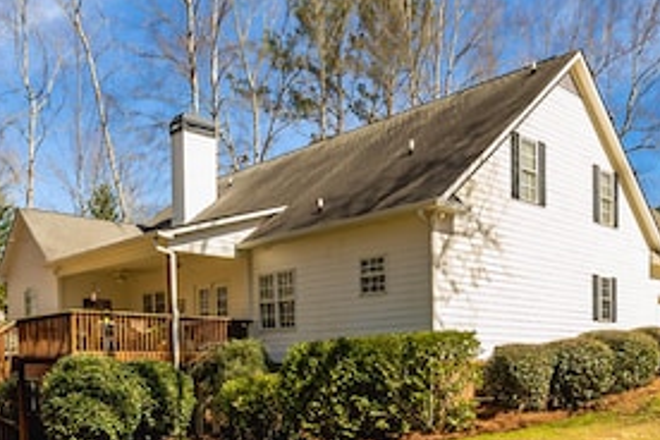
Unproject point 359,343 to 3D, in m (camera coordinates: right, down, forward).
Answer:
(0.54, 2.06, 11.04)

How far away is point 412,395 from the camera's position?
35.2ft

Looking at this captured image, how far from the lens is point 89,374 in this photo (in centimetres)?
1202

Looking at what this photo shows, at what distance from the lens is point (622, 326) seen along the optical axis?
16886mm

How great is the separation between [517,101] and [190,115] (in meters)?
10.3

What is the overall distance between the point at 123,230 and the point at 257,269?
10.8m

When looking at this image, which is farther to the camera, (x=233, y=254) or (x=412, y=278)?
(x=233, y=254)

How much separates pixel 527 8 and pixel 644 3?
15.2ft

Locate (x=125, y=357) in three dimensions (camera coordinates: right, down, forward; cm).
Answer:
(-401, 281, 1408)

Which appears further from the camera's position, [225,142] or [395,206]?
[225,142]

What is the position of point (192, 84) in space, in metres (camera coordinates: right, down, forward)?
(-4.95, -5.01, 26.52)

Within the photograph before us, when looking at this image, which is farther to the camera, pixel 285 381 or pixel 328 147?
pixel 328 147

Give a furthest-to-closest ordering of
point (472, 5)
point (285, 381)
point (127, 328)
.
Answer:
1. point (472, 5)
2. point (127, 328)
3. point (285, 381)

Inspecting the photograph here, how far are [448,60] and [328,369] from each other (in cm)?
1907

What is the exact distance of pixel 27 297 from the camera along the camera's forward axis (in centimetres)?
2596

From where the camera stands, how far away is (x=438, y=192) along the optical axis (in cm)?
1249

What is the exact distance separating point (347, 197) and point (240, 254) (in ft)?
10.5

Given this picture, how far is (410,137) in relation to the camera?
54.9 feet

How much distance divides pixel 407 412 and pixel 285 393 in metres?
2.09

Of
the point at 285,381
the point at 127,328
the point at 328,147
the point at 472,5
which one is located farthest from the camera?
the point at 472,5

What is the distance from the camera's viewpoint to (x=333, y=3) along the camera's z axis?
89.3ft

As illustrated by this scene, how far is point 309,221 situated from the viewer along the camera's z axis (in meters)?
15.1

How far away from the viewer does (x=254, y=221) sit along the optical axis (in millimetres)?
16501
